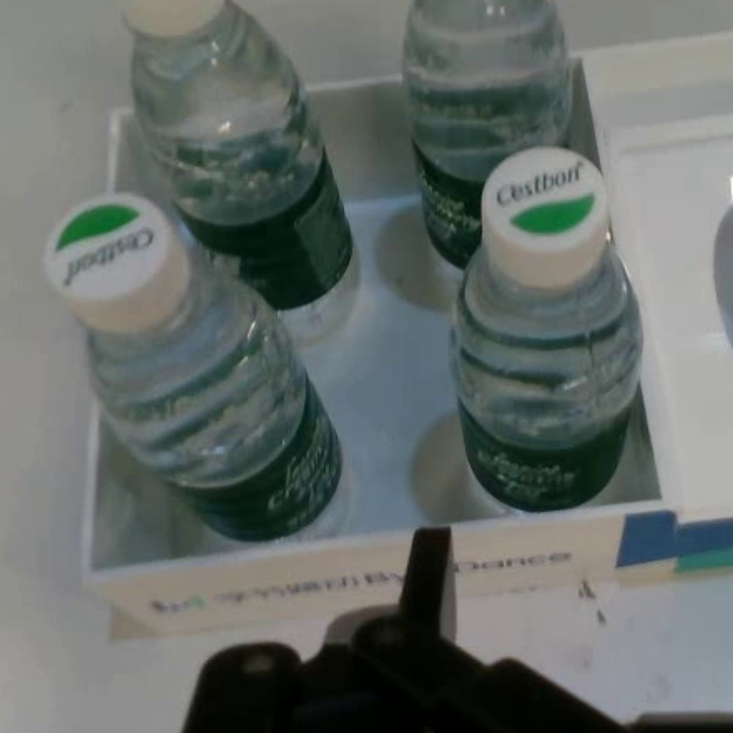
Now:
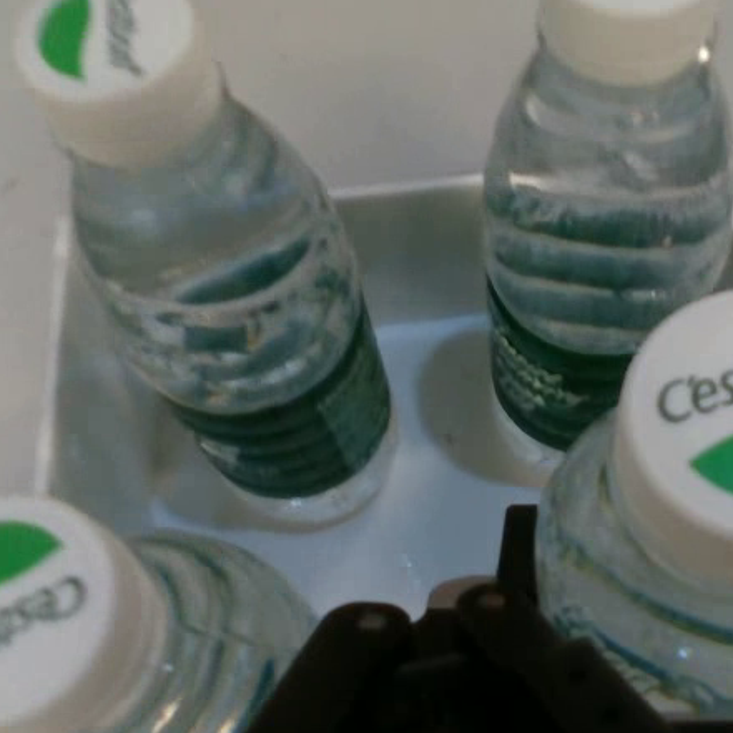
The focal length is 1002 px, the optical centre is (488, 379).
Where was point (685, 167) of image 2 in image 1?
[526, 44]
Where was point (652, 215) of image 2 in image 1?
[509, 81]
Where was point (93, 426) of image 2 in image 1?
hidden
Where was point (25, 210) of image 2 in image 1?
[78, 120]
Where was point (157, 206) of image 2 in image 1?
[186, 66]
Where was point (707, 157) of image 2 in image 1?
[541, 37]
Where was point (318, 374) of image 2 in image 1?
[293, 198]
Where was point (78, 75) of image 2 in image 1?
out of view
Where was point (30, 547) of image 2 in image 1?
[124, 218]
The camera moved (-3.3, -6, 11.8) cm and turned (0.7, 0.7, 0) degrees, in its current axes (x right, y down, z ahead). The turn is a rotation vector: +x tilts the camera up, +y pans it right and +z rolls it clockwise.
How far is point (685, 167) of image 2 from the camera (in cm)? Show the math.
Match in image 1: (526, 44)
Lens distortion: small
With the camera's turn undone = (526, 44) rotated by (-0.7, -0.7, 0) degrees = (514, 58)
Shift in x = 514 - 685 = -171 px
Pixels from centre = 514 - 488 = 26 px
Depth = (focal length × move right - pixels from centre × move ahead) / shift = (1002 × (-3.3) - 26 × 11.8) / (-171) = (-3306.6 - 306.8) / (-171) = -3613.4 / (-171) = 21.1 cm
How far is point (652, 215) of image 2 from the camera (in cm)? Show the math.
Match in image 1: (509, 81)
Lens distortion: small
With the camera's turn undone = (509, 81) rotated by (-0.7, -0.7, 0) degrees = (497, 94)
Shift in x = 497 - 652 = -155 px
Pixels from centre = 497 - 488 = 9 px
Depth = (focal length × move right - pixels from centre × move ahead) / shift = (1002 × (-3.3) - 9 × 11.8) / (-155) = (-3306.6 - 106.2) / (-155) = -3412.8 / (-155) = 22.0 cm
